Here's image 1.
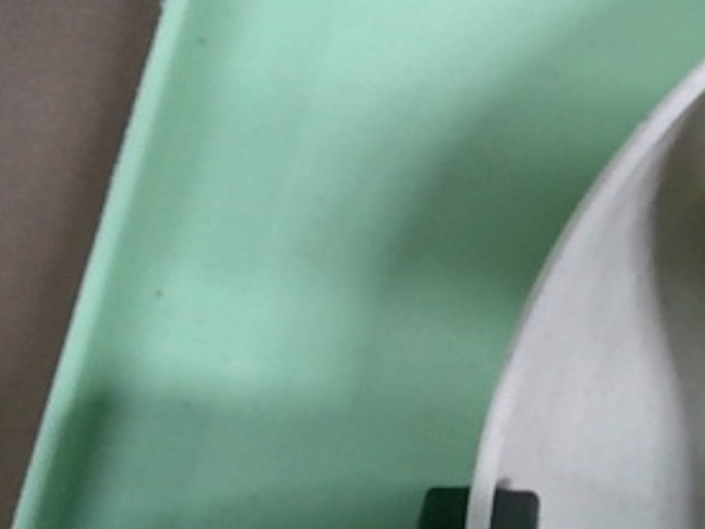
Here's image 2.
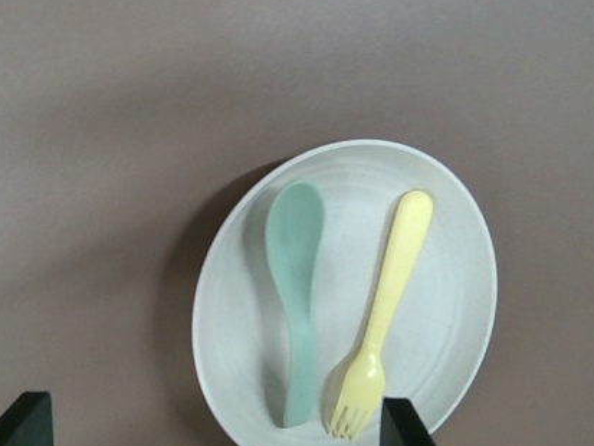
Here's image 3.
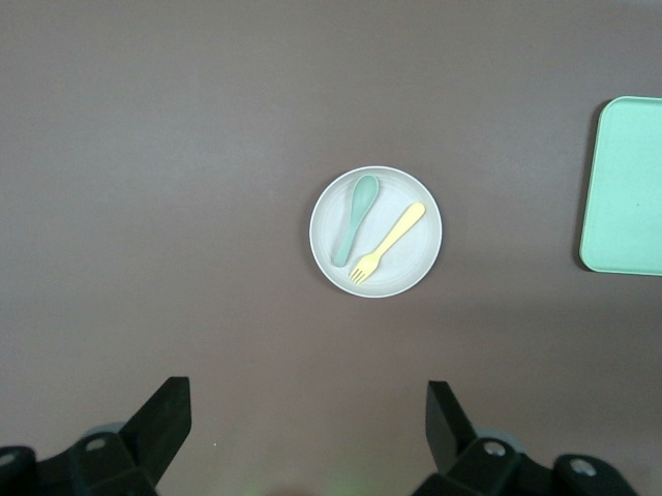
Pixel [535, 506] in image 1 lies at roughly 15 cm from the camera.
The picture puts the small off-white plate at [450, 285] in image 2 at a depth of 37 cm.
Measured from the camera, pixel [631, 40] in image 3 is 60 cm away.
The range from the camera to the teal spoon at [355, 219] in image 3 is 61 cm.
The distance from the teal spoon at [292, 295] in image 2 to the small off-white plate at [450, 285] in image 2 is 12 cm.
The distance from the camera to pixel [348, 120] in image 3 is 61 cm.
